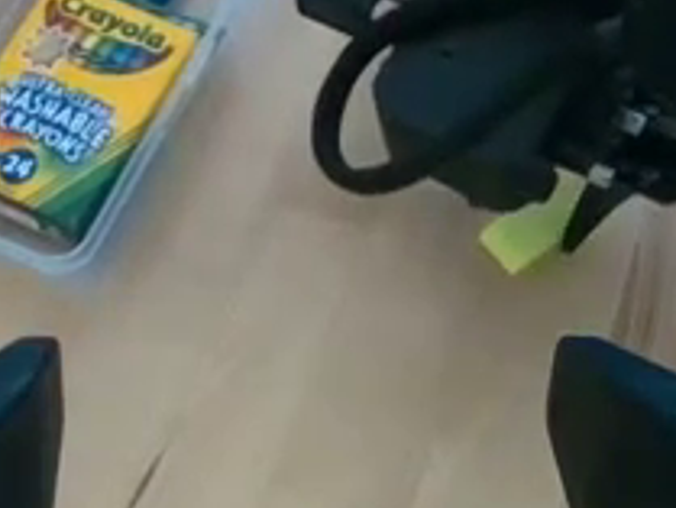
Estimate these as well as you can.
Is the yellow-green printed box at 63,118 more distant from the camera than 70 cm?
no
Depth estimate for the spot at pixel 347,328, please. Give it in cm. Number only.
40.4
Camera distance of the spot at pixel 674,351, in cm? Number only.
39.7
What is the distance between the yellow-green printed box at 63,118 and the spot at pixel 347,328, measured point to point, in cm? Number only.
14.4
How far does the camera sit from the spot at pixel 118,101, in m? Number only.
0.422
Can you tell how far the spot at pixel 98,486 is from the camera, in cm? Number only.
37.9
